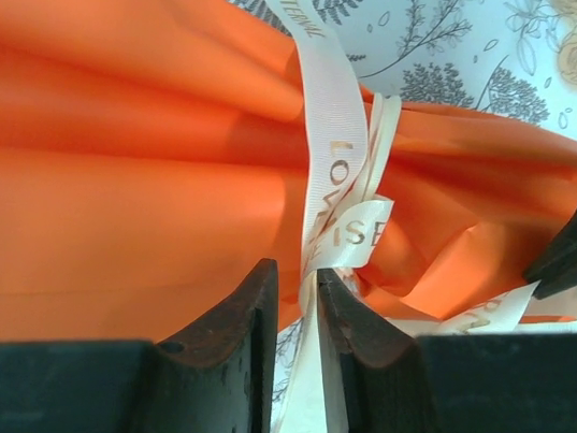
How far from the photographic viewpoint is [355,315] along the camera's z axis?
9.3 centimetres

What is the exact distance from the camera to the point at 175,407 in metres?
0.04

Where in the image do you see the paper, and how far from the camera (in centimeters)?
(115, 174), 15.0 centimeters

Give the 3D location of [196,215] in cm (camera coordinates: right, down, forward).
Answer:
(-3.3, 0.0, 15.3)

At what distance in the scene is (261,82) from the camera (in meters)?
0.16

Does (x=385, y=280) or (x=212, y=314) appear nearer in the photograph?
(x=212, y=314)

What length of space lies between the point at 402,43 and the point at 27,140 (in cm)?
18.4

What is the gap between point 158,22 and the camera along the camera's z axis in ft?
0.49

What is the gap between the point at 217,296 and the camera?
0.17m

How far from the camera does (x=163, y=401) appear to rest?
0.04 meters

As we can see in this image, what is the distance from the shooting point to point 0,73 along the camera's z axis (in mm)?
154

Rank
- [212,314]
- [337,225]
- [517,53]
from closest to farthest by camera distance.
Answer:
[212,314] → [337,225] → [517,53]

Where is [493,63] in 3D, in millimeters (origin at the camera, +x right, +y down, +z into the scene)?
(111, -82, 225)

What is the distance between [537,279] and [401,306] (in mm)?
50

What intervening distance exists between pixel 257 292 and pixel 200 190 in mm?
59

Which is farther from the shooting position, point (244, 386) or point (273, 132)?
point (273, 132)

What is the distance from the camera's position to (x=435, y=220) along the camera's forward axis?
0.16 metres

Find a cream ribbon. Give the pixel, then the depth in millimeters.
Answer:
(334, 120), 155 millimeters

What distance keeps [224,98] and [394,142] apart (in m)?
0.07
